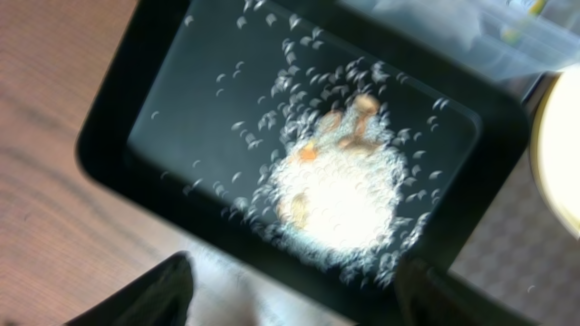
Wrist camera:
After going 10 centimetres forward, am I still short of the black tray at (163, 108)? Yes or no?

yes

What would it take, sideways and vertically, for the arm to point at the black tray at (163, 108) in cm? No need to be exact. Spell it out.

left: eleven centimetres, then up: one centimetre

